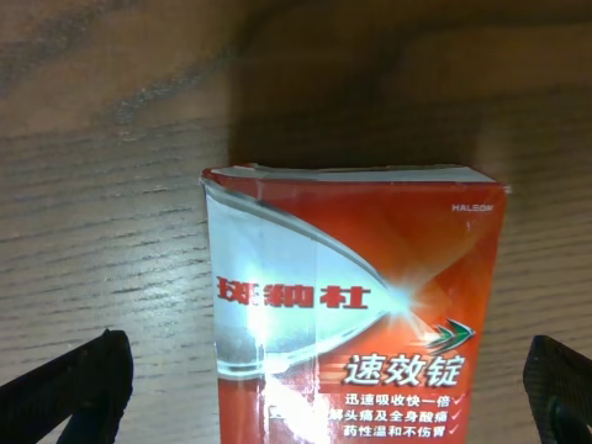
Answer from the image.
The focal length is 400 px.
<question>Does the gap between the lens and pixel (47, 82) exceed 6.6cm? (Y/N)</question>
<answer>Y</answer>
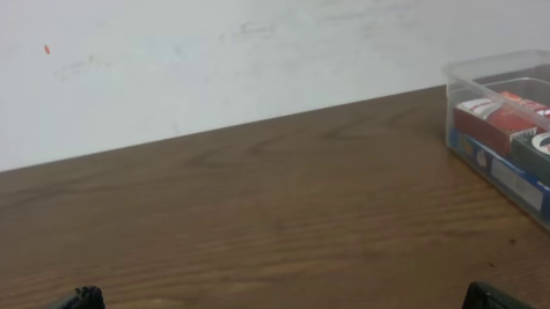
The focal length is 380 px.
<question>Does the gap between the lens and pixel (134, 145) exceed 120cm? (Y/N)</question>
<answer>N</answer>
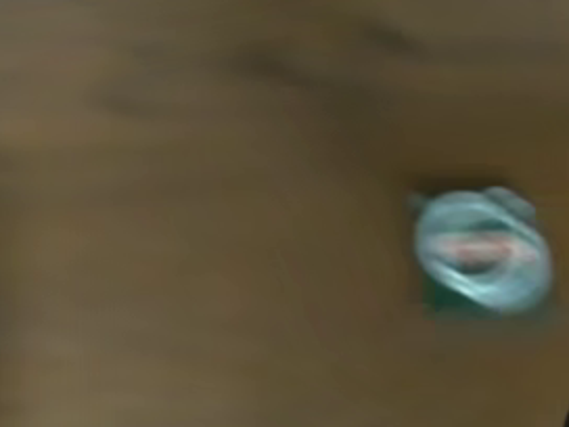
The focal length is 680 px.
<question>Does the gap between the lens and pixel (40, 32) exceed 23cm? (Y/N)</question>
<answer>Y</answer>
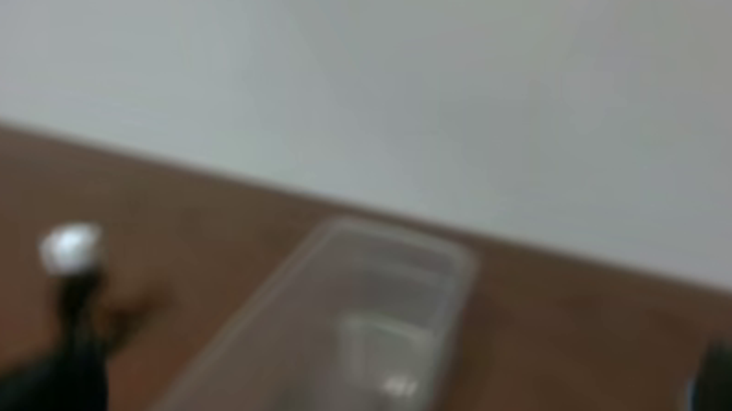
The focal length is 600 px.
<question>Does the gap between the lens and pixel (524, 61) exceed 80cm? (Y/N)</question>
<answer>N</answer>
